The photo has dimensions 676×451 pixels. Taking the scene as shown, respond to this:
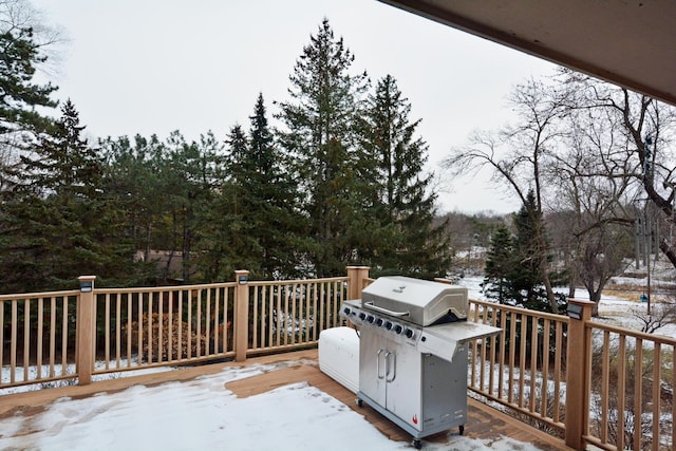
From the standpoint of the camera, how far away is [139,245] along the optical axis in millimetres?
13070

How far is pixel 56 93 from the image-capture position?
980 cm

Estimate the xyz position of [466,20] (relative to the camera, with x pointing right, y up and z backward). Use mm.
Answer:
(477, 761, -1392)

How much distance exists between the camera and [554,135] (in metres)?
10.2

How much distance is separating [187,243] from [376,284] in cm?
1217

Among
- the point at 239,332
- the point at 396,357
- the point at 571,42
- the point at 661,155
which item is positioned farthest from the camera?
the point at 661,155

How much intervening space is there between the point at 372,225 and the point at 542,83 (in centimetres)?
587

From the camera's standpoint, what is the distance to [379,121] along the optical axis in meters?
12.6

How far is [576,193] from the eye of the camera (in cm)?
999

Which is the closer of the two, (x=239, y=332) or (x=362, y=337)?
(x=362, y=337)

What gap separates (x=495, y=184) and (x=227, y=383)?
33.2 feet

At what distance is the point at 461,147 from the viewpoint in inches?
442

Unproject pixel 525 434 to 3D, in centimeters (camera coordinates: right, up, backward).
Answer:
(137, -153, -273)

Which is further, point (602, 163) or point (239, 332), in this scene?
point (602, 163)

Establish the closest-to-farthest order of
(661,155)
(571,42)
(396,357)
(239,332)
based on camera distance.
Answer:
1. (571,42)
2. (396,357)
3. (239,332)
4. (661,155)

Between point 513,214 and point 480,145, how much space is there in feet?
9.69

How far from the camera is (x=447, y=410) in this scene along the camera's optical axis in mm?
2631

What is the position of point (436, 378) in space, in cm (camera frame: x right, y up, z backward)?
(67, -104, -254)

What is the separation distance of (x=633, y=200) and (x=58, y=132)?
14599mm

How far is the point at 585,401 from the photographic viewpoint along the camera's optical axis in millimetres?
2521

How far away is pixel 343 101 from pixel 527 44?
934 cm

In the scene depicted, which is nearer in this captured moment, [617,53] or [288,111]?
[617,53]

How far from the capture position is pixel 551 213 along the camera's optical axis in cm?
1062
